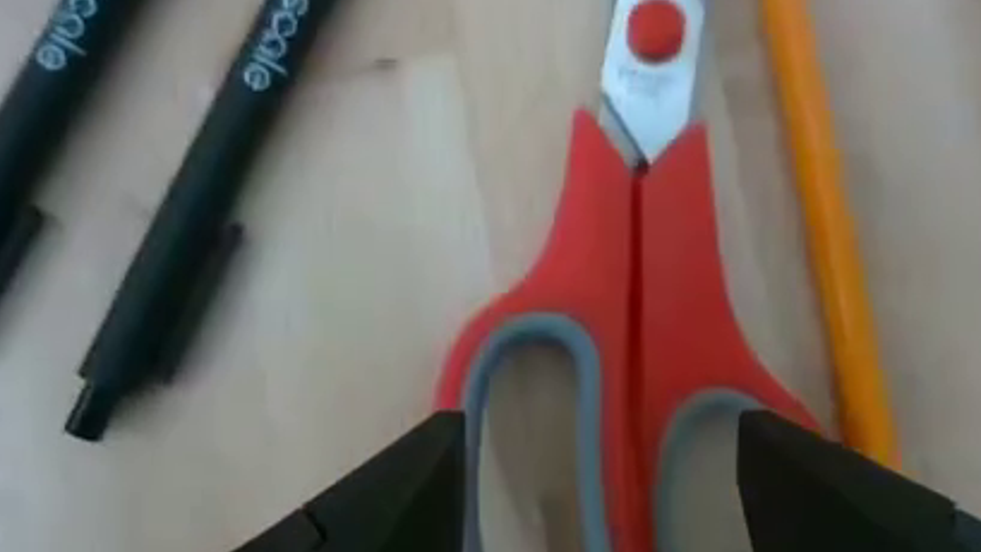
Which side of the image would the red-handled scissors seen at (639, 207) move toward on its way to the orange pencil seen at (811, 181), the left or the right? Right.
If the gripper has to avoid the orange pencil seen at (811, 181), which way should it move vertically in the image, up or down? Down.
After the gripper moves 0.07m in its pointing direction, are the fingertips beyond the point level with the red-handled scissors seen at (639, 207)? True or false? True.
